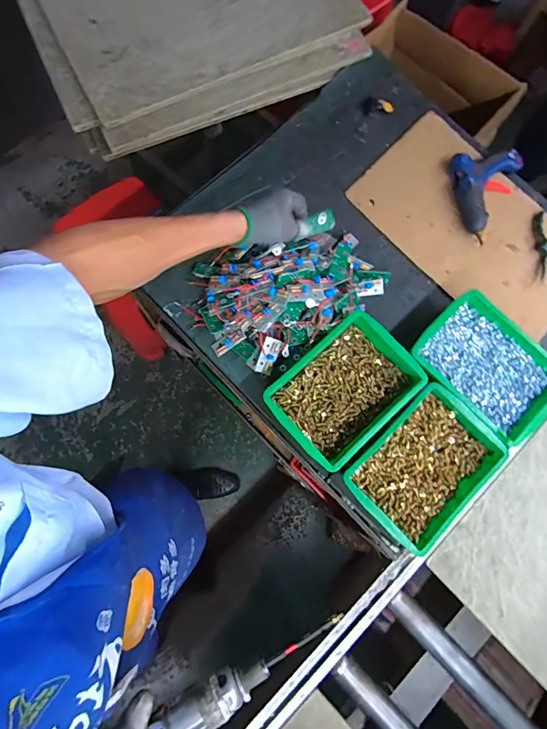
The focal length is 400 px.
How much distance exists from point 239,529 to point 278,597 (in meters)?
0.251

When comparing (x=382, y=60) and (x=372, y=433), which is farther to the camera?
(x=382, y=60)

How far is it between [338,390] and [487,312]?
0.311m

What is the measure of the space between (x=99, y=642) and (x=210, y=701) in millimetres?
135

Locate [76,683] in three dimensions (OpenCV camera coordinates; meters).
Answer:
(-0.154, 0.250, 0.310)

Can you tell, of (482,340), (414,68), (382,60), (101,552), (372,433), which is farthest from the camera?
(414,68)

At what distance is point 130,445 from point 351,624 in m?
1.002

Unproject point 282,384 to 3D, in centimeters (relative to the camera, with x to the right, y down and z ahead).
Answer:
(1.7, 3.6, 70.9)

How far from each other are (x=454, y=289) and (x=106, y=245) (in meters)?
0.653

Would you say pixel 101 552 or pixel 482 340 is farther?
pixel 482 340

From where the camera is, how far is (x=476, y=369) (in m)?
0.735

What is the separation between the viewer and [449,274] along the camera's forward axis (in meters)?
0.793

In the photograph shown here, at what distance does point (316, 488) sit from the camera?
1039mm

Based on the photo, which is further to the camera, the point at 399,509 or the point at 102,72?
the point at 102,72

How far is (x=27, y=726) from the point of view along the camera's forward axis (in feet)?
0.900

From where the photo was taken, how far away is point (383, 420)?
67.8 cm

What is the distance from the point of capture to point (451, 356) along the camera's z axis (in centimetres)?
73.6

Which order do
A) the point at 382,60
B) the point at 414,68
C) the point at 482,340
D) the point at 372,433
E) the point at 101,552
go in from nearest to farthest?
the point at 101,552, the point at 372,433, the point at 482,340, the point at 382,60, the point at 414,68

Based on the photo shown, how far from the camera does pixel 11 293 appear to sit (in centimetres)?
27.6

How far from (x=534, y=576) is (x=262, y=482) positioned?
87.7 centimetres

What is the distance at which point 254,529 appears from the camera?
141.3 centimetres

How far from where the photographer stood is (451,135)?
0.825 meters

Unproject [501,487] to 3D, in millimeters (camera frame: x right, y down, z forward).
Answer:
(420, 226, 731)
